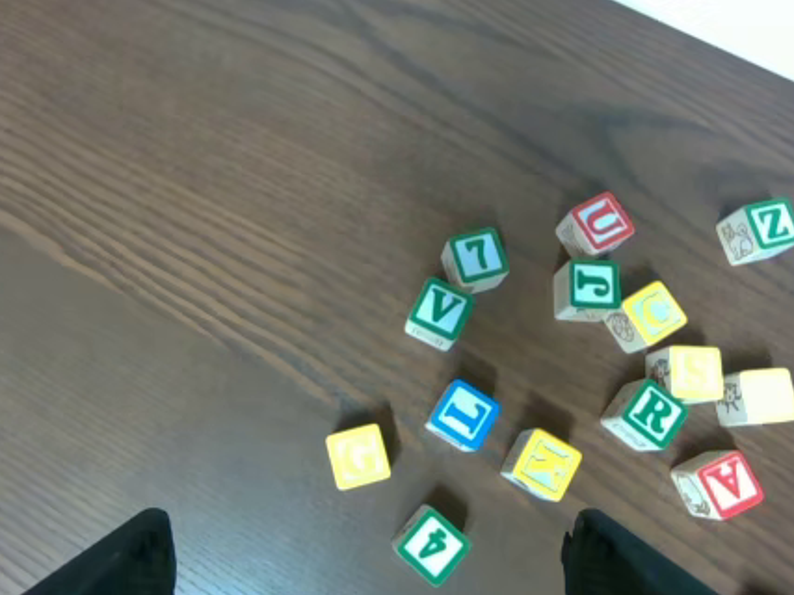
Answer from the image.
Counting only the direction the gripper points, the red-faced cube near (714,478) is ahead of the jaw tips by 19.2 cm.
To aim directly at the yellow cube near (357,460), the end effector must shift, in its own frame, down.
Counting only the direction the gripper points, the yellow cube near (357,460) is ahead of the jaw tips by 19.5 cm.
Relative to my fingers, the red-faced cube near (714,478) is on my right.
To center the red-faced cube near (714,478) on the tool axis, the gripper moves 19.4 cm to the right and 14.7 cm down.
